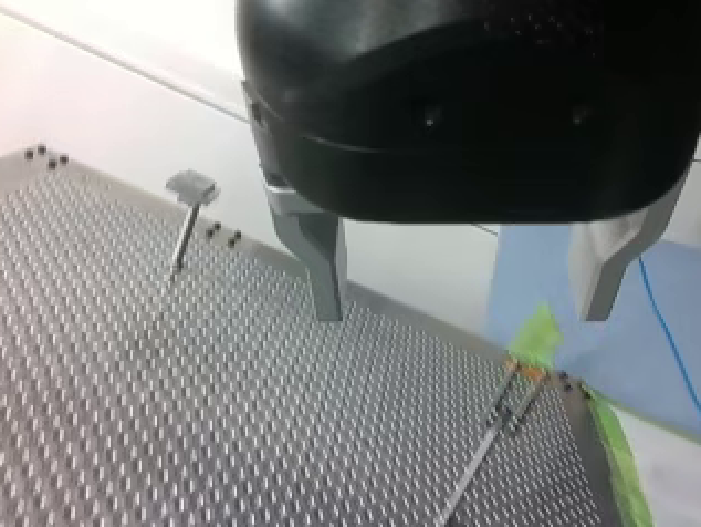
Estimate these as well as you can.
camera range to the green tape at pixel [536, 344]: 99.2 centimetres
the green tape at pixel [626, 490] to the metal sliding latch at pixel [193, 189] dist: 57.8 centimetres
